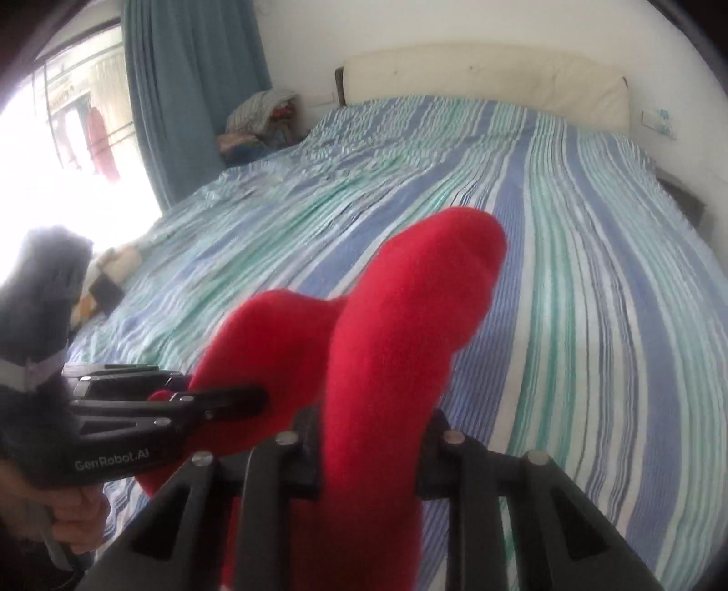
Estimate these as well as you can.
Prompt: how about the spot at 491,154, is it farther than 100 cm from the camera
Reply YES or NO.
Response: NO

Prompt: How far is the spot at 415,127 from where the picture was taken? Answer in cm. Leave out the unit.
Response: 99

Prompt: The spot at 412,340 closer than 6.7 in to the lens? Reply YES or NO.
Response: YES

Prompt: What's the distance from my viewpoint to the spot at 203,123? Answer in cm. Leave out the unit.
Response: 130

